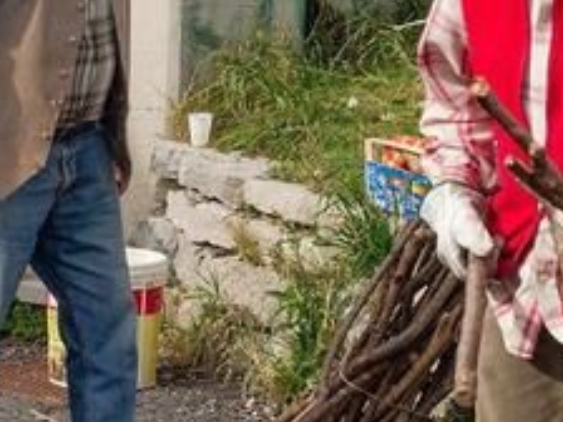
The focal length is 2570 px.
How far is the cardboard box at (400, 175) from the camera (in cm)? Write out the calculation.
Opposite edges: (398, 135), (398, 225)
Physical size ≈ 29.2 cm
Apparent size = 225 - 135 = 90 px
Depth = focal length * physical size / apparent size = 2570 * 29.2 / 90 = 833.8 cm
